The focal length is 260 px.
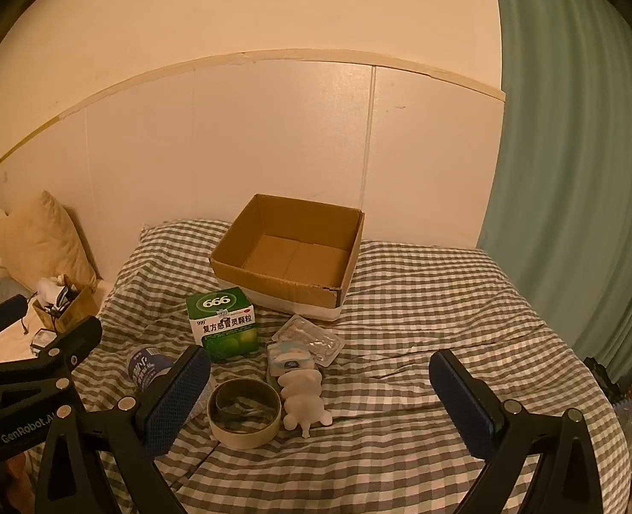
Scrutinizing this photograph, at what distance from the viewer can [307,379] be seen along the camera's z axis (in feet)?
0.849

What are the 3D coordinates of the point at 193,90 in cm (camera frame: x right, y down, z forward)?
(-27.5, -37.9, 46.2)

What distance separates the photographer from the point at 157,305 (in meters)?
0.416

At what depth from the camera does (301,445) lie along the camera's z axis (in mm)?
212

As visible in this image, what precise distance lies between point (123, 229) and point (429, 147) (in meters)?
0.840

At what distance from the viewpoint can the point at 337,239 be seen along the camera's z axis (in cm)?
52.7

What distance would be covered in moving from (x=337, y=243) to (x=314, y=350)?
244mm

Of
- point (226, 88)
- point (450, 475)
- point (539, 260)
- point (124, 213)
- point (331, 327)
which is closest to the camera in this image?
point (450, 475)

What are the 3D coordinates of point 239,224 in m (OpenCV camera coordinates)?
(-0.141, -0.062, 0.470)

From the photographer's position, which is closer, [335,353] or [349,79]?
[335,353]

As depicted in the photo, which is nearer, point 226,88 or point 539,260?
point 226,88

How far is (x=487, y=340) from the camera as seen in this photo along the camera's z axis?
0.355 m

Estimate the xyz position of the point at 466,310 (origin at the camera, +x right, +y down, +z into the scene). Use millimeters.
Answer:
(276, 95, 418)

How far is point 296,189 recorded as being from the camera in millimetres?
571

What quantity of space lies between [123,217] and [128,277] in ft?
1.004

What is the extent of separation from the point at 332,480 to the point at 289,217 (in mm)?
449

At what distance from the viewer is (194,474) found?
0.160 metres

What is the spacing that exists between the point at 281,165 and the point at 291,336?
361 millimetres

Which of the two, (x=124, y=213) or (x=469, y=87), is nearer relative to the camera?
(x=469, y=87)

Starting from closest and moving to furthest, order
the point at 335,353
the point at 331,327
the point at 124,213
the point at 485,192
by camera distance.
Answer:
1. the point at 335,353
2. the point at 331,327
3. the point at 485,192
4. the point at 124,213

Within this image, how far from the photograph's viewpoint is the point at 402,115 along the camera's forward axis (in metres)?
0.478

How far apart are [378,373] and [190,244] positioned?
437mm

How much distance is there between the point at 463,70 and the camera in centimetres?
41.2
